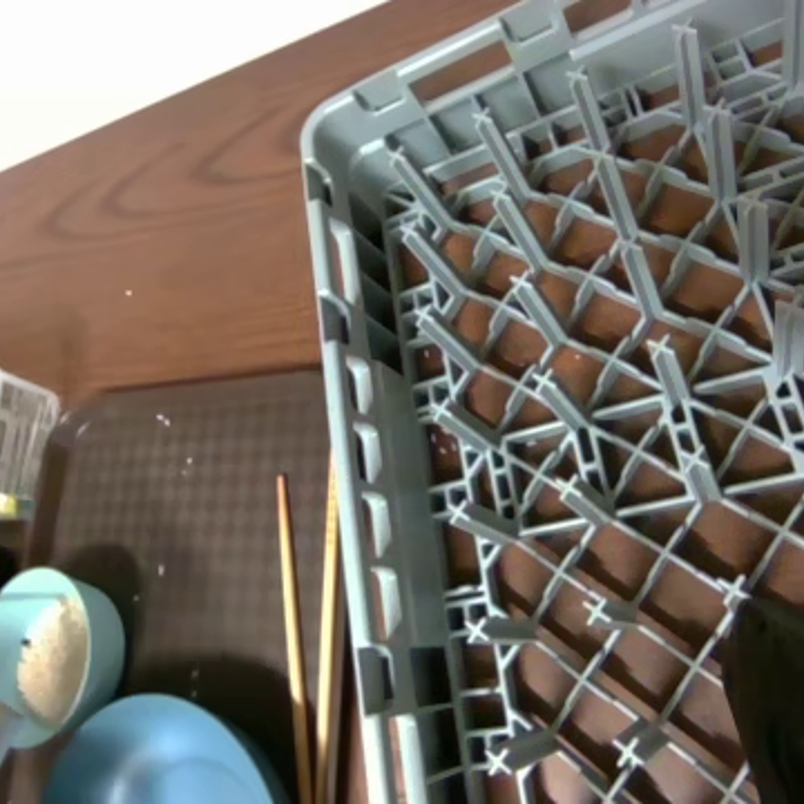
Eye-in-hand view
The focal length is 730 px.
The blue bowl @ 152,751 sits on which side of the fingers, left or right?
left
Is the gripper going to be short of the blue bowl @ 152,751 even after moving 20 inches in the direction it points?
No.
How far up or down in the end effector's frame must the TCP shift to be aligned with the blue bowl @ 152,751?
Down 13.3 inches.
